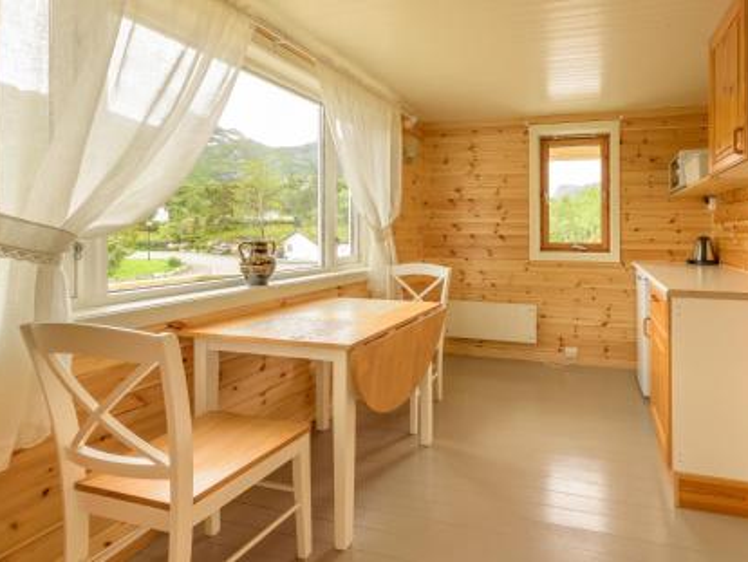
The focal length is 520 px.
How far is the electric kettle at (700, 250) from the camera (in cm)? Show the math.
Edge pixels: (686, 260), (718, 260)
True size ≈ 23.2 cm
Size in the image = 718 − 686 = 32 px
Distance = focal length × true size ÷ size in the image = 520 × 23.2 ÷ 32 = 377.0 cm
